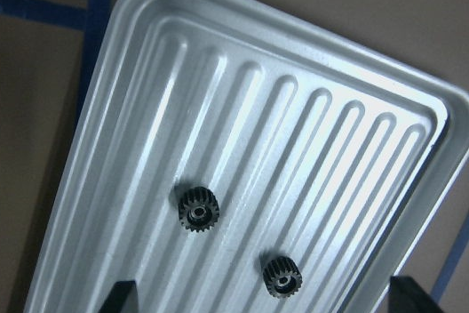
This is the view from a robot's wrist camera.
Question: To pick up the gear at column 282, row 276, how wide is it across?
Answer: roughly 0.8 inches

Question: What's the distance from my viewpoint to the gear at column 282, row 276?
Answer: Roughly 9.4 inches from the viewpoint.

